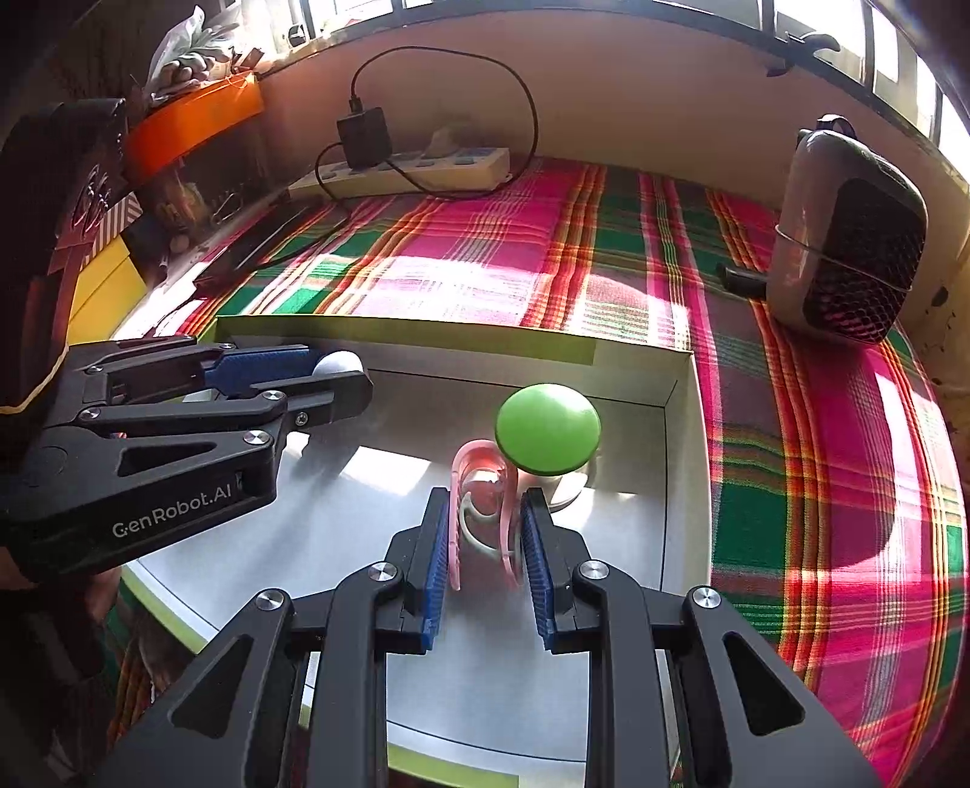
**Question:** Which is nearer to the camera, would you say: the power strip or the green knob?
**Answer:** The green knob.

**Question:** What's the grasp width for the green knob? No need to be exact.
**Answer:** About 3 cm.

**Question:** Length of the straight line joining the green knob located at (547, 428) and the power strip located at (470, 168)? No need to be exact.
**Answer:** About 29 cm.

